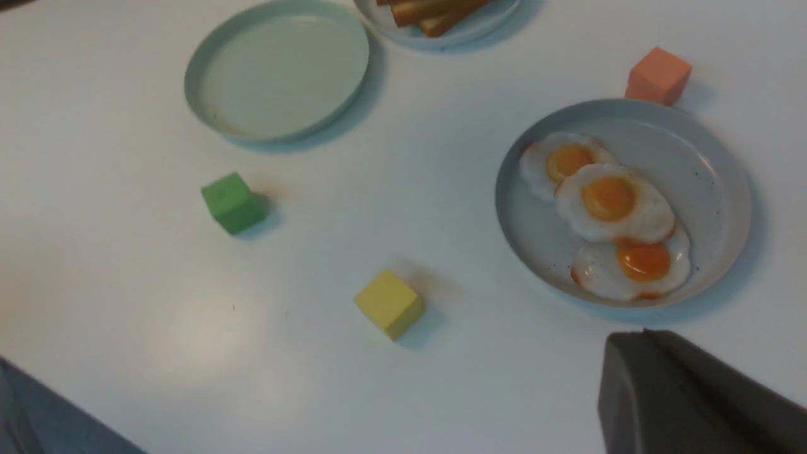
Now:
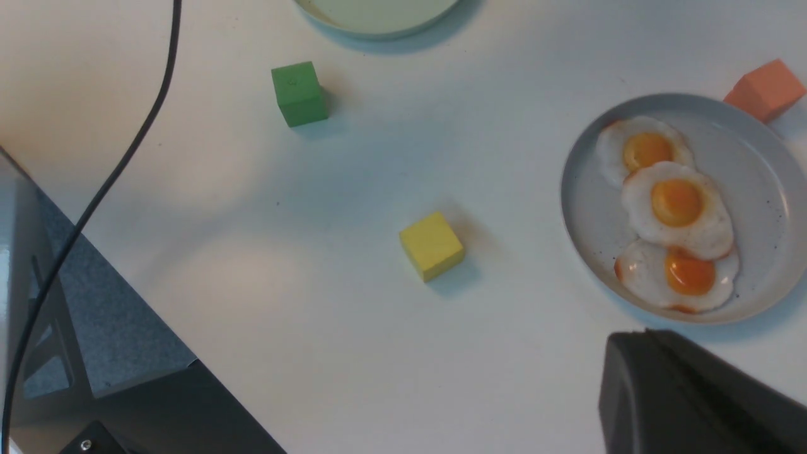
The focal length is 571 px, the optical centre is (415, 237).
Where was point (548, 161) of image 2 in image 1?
[481, 197]
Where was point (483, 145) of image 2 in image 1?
[417, 200]
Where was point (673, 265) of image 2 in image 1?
[626, 257]
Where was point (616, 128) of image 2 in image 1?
[533, 150]
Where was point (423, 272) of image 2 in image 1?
[387, 330]
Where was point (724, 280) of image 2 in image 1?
[678, 257]
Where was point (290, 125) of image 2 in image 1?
[230, 233]
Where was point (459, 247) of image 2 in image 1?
[414, 296]
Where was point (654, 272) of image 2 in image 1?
[610, 268]
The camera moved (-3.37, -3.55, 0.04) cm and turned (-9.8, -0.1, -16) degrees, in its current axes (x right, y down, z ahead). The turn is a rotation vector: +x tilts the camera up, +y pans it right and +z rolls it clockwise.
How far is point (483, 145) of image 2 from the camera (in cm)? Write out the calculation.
In image 1: (417, 200)
Lens distortion: small
Corrected for the turn = (417, 200) rotated by (9.8, 0.1, 16) degrees = (442, 103)
Parallax in y = 103 - 145 = -42 px
Pixels from centre = 103 - 237 = -134 px
Depth = (focal length · move down - pixels from centre · move ahead) / parallax = (571 · (-3.55) - (-134) · 0.04) / (-42) = (-2027.05 - (-5.36)) / (-42) = -2021.69 / (-42) = 48.1 cm
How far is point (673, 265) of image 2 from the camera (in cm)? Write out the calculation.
In image 1: (626, 257)
Lens distortion: small
Corrected for the turn = (626, 257) rotated by (9.8, 0.1, 16) degrees = (627, 218)
Parallax in y = 218 - 265 = -47 px
Pixels from centre = 218 - 237 = -19 px
Depth = (focal length · move down - pixels from centre · move ahead) / parallax = (571 · (-3.55) - (-19) · 0.04) / (-47) = (-2027.05 - (-0.76)) / (-47) = -2026.29 / (-47) = 43.1 cm
